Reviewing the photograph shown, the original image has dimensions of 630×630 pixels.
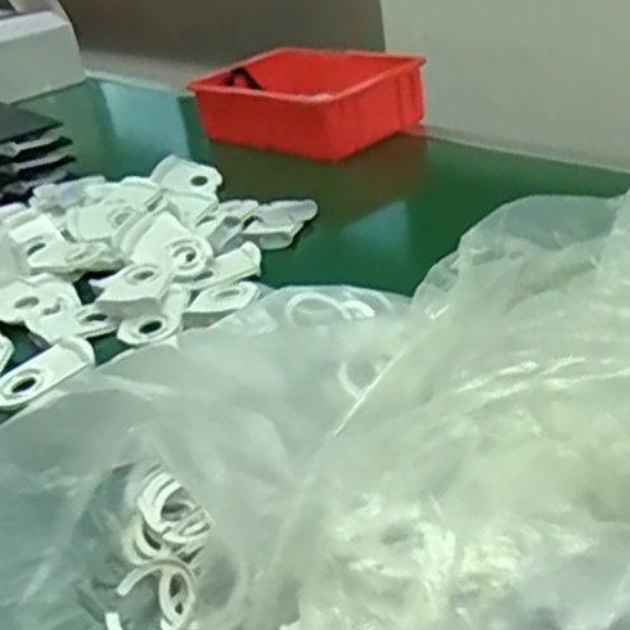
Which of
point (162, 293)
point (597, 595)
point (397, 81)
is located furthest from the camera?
point (397, 81)

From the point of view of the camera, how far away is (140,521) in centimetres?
55.9

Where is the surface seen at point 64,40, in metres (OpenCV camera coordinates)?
(-0.516, -0.570, 1.892)

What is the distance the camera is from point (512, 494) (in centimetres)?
43.1

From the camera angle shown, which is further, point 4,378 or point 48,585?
point 4,378

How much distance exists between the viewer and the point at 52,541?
0.52 metres

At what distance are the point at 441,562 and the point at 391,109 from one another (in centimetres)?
90.5

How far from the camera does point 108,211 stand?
3.374ft

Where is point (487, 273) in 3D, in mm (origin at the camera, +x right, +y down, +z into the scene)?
(117, -28, 591)

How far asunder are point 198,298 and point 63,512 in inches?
13.96

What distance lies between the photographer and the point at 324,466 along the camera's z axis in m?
0.47

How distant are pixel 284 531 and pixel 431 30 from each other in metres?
1.70

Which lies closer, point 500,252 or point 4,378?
point 500,252

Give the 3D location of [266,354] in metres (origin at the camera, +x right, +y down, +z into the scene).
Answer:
(-0.030, 0.025, 0.568)

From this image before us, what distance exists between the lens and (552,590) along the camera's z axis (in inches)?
15.57

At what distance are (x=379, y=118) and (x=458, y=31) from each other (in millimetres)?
893

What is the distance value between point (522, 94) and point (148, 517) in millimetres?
1741

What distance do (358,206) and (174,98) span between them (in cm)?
99.8

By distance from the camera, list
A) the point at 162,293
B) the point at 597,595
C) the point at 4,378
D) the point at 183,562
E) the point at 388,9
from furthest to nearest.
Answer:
the point at 388,9
the point at 162,293
the point at 4,378
the point at 183,562
the point at 597,595

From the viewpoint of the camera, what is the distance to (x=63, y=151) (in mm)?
1248

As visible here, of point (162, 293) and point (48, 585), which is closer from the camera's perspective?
point (48, 585)

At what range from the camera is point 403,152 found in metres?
1.27

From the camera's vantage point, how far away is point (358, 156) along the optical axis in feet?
4.05
